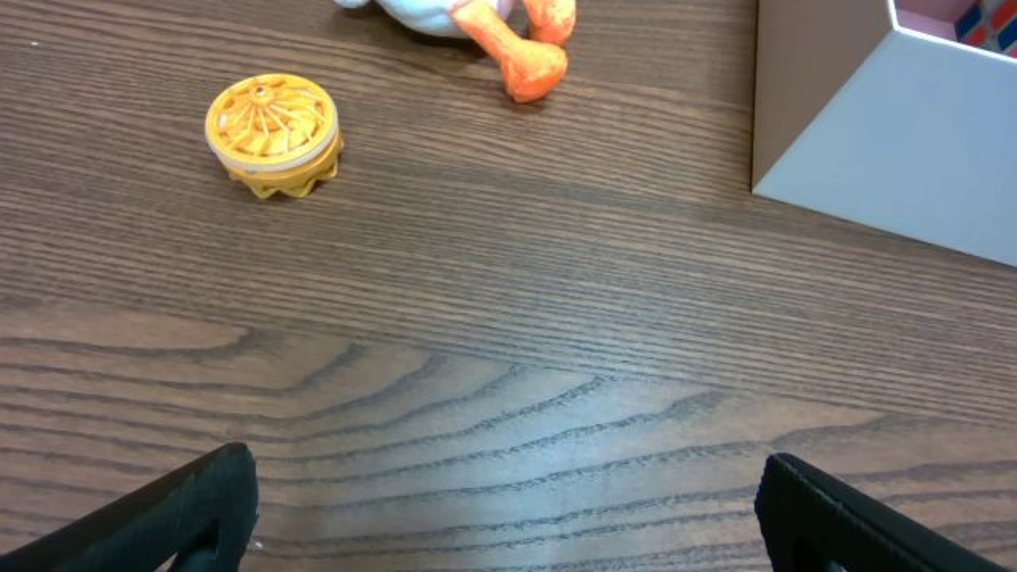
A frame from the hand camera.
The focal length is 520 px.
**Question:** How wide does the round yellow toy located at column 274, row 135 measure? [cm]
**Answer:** 5.0 centimeters

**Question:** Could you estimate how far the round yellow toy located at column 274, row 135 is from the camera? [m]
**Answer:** 0.202 meters

